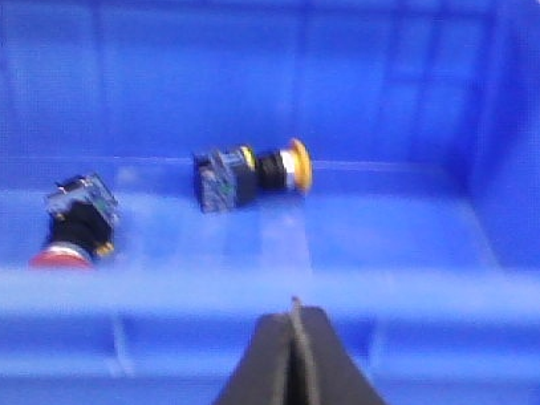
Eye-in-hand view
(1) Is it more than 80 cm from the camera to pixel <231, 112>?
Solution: No
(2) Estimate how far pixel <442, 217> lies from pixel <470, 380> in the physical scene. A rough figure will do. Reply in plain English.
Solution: Looks like 27 cm.
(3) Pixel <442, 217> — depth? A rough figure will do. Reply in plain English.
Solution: Its depth is about 45 cm.
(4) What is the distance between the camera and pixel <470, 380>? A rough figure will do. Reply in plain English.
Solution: It's roughly 19 cm from the lens.
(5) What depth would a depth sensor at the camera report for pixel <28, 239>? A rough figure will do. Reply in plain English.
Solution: The depth is 41 cm.
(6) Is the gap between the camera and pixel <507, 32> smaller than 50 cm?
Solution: Yes
